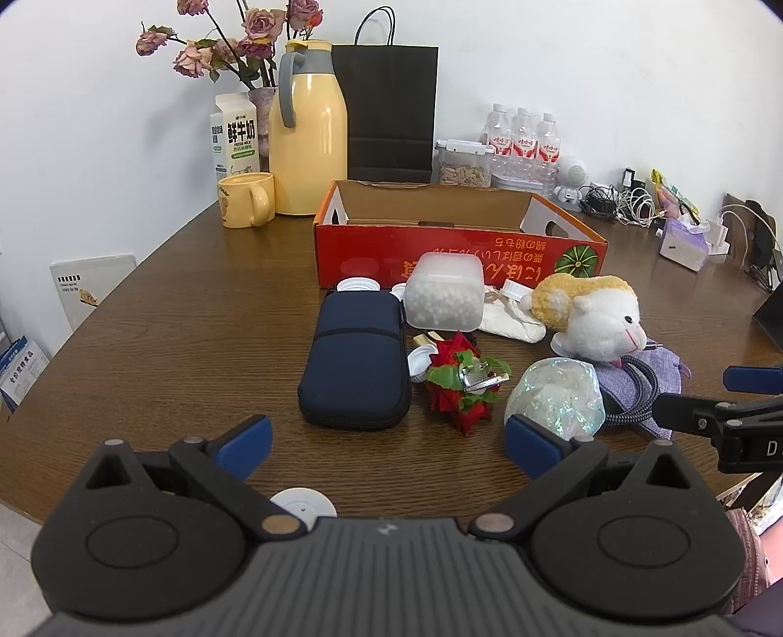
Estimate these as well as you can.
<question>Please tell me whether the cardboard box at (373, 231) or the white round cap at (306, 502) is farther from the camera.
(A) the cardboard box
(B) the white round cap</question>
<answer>A</answer>
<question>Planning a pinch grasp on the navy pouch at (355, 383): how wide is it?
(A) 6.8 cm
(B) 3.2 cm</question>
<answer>A</answer>
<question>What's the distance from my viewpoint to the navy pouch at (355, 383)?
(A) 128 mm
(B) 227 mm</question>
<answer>B</answer>
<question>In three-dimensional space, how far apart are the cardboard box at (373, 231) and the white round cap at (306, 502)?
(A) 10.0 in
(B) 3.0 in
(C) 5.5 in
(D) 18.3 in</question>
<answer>A</answer>
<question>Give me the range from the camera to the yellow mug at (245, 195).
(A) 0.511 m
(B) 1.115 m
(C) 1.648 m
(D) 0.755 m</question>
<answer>A</answer>
